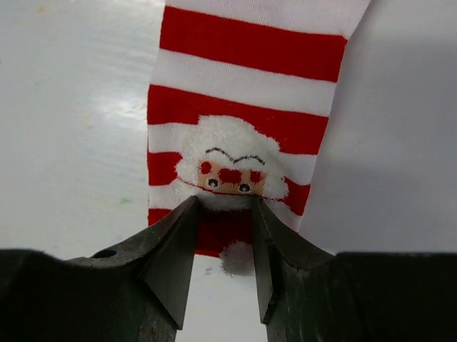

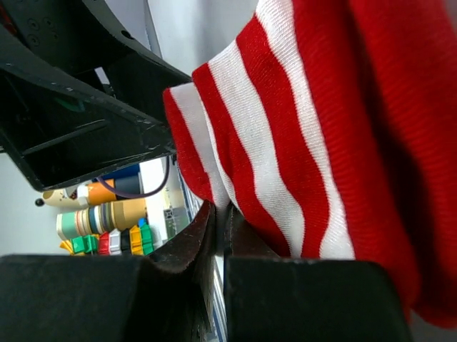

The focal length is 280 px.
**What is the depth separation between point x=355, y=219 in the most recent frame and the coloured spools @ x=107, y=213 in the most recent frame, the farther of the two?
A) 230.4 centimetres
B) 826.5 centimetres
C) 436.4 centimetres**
A

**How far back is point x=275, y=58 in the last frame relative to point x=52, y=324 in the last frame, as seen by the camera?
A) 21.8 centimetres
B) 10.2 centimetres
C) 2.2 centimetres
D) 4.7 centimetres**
D

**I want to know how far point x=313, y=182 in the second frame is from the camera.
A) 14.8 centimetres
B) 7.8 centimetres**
B

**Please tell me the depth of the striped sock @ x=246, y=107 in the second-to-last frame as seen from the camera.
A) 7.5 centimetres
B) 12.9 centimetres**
B

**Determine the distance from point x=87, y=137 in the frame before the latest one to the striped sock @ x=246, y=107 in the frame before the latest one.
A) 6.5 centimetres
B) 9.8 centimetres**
B

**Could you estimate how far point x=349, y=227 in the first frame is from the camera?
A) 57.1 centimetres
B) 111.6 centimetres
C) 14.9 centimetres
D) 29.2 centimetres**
C

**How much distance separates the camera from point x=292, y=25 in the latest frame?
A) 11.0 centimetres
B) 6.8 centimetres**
B

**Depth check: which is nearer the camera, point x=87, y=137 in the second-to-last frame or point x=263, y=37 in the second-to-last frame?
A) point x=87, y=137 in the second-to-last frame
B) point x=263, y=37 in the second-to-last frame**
B

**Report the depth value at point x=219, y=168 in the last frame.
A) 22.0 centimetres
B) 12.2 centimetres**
B

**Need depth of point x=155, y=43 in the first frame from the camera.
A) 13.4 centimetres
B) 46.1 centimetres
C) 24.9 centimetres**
A

